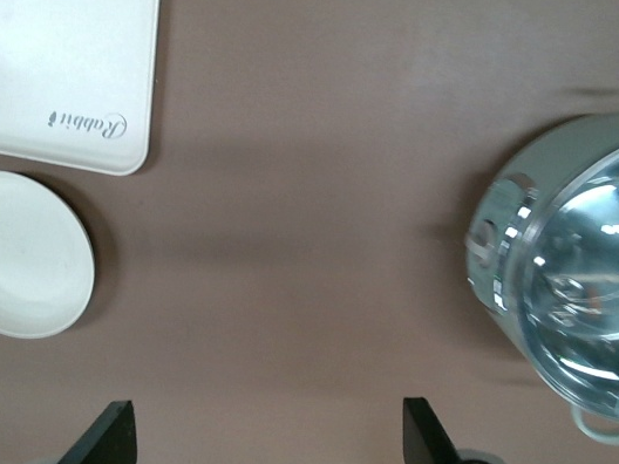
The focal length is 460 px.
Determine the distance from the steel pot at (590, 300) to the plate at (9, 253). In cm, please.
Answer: approx 62.3 cm
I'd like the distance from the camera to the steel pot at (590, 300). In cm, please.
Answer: Estimated at 42.6 cm.
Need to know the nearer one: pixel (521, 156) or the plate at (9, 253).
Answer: Pretty sure it's pixel (521, 156).
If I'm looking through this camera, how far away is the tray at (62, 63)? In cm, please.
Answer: That's 45.8 cm.
